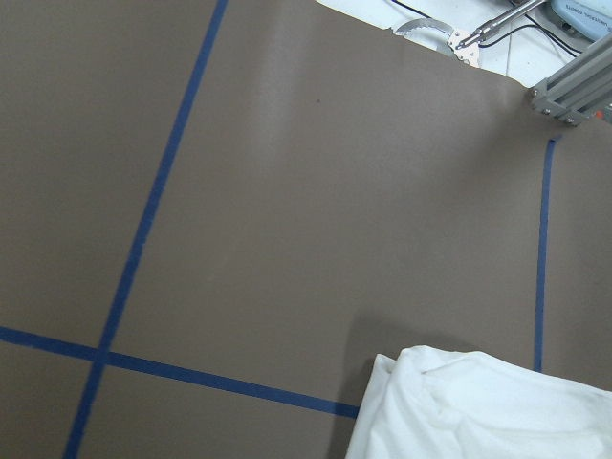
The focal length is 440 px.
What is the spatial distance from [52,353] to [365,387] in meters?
0.255

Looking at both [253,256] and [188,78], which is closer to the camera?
[253,256]

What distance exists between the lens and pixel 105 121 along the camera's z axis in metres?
0.389

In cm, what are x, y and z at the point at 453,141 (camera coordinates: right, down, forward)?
(16.0, -9.9, 48.5)

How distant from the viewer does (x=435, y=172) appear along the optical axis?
1.536ft

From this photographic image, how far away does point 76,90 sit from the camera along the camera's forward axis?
1.276ft

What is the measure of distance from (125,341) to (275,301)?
125mm

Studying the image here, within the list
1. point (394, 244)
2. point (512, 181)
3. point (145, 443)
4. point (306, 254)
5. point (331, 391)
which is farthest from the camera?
point (512, 181)

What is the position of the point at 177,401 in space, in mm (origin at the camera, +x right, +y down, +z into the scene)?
(-101, 133, 349)

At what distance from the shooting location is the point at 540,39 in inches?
27.99

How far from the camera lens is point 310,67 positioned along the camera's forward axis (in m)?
0.460

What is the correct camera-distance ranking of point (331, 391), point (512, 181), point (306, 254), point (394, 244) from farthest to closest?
point (512, 181)
point (394, 244)
point (306, 254)
point (331, 391)

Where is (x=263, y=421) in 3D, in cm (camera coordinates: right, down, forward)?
(-3.5, 15.4, 36.2)

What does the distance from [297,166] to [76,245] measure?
8.02 inches

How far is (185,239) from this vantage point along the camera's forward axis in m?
0.383

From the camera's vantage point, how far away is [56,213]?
360 mm

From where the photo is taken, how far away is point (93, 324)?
347 millimetres

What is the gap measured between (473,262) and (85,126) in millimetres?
387

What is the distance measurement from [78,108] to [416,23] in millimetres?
470

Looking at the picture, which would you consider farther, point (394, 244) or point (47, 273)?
point (394, 244)

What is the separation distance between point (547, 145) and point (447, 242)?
0.190m

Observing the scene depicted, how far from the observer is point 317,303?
399mm

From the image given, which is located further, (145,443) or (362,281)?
(362,281)
